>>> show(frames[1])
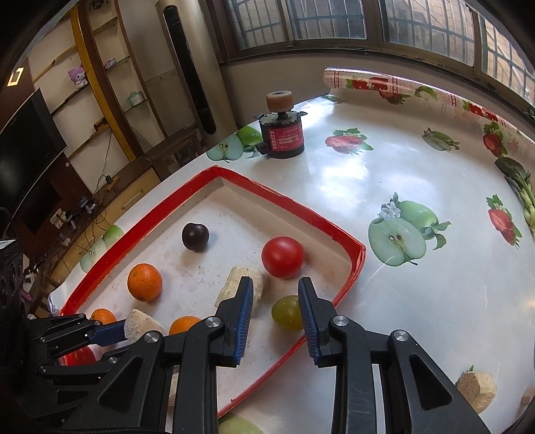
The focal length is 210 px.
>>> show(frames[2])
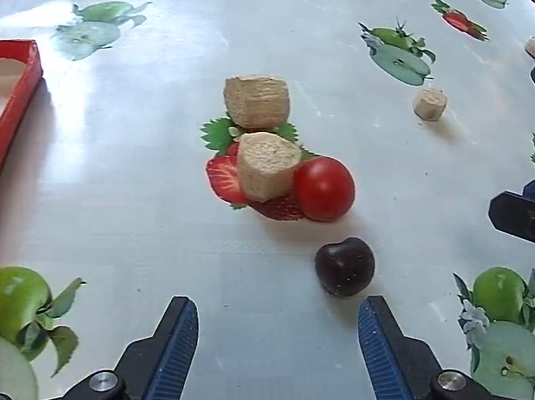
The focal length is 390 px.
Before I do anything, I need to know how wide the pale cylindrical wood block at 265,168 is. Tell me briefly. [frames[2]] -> 2.7 cm or so.
